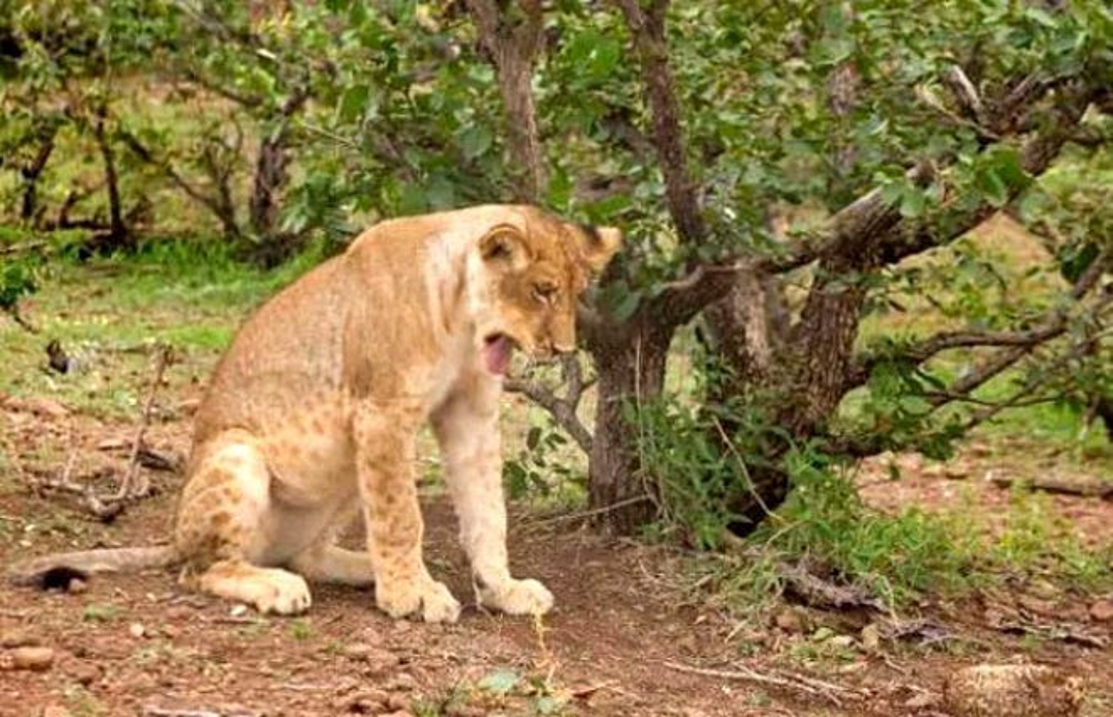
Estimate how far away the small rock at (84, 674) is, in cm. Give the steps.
Edge pixels: (67, 672), (103, 672)
Physical size ≈ 8.2 cm
Size in the image = 103 - 67 = 36 px
Focal length ≈ 4510 px
Distance = focal length * physical size / size in the image = 4510 * 8.2 / 36 = 1027.3 cm
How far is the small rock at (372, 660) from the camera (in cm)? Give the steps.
Edge pixels: (344, 648), (397, 665)
Physical size ≈ 13.6 cm
Size in the image = sqrt((397 - 344)^2 + (665 - 648)^2) = 56 px
Distance = focal length * physical size / size in the image = 4510 * 13.6 / 56 = 1095.3 cm
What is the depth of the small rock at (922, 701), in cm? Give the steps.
Edge pixels: (904, 701), (941, 698)
Physical size ≈ 9.8 cm
Size in the image = sqrt((941 - 904)^2 + (701 - 698)^2) = 37 px
Distance = focal length * physical size / size in the image = 4510 * 9.8 / 37 = 1194.5 cm
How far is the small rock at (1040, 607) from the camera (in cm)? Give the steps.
Edge pixels: (1017, 601), (1056, 609)
Physical size ≈ 12.8 cm
Size in the image = sqrt((1056 - 1017)^2 + (609 - 601)^2) = 40 px
Distance = focal length * physical size / size in the image = 4510 * 12.8 / 40 = 1443.2 cm
